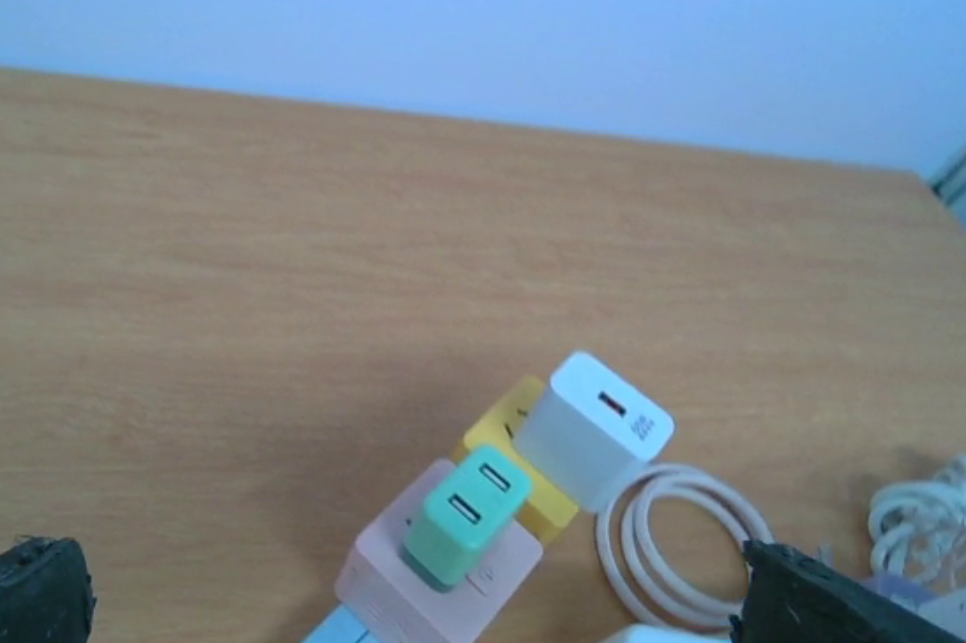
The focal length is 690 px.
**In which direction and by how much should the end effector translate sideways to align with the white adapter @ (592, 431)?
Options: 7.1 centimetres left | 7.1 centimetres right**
7.1 centimetres right

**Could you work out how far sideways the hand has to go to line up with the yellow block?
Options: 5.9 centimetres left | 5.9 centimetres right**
5.9 centimetres right

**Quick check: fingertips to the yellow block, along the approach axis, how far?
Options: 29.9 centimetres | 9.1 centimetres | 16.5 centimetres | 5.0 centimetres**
16.5 centimetres

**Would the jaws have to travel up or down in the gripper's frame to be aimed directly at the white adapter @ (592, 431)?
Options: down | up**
down

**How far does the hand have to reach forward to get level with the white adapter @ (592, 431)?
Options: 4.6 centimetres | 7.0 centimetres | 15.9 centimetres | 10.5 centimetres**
15.9 centimetres

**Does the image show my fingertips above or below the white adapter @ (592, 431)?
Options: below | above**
below

